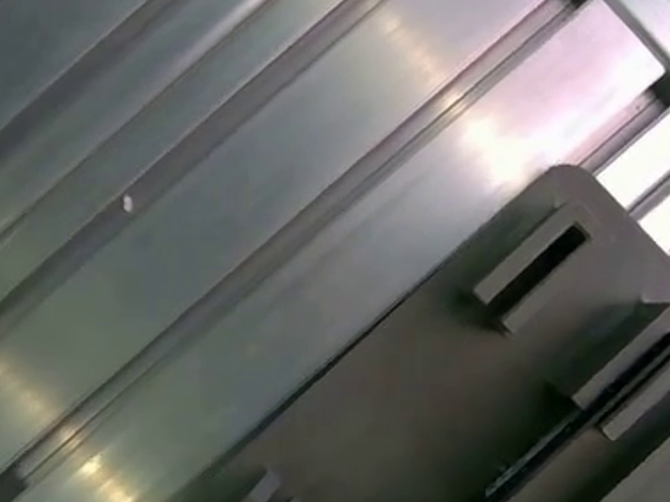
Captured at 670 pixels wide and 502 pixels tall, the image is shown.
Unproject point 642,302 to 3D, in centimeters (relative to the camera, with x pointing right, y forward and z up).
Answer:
(8.6, 19.1, -1.4)

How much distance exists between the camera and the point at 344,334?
0.202 m

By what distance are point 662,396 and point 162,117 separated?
163 mm

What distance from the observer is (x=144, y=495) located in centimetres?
20.6

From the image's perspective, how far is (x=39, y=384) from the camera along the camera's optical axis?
0.211m

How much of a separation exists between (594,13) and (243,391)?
150 millimetres

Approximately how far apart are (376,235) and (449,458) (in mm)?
67

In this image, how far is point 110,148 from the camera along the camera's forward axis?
212mm

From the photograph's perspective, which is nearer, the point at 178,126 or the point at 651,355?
the point at 651,355

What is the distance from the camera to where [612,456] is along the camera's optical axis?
0.620ft

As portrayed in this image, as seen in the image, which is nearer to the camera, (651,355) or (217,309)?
(651,355)

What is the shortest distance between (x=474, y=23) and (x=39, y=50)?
12.9cm

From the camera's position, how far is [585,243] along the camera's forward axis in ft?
0.563

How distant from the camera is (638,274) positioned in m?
0.192

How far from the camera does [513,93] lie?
0.203 metres

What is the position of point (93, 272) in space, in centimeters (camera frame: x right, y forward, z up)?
(-7.1, 21.1, -0.6)

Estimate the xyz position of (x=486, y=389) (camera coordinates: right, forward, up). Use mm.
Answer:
(43, 194, -39)

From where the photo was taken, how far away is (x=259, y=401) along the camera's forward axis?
0.204m

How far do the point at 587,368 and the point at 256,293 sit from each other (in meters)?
0.096

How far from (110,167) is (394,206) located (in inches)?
3.33
